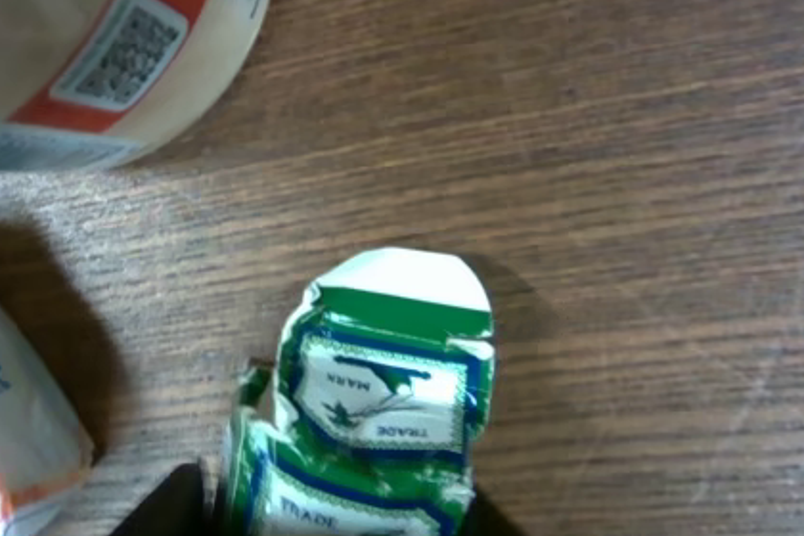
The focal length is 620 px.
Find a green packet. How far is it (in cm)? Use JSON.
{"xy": [385, 355], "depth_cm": 7.6}
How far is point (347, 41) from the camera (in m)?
0.093
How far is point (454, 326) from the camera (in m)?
0.079
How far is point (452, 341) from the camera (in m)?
0.077
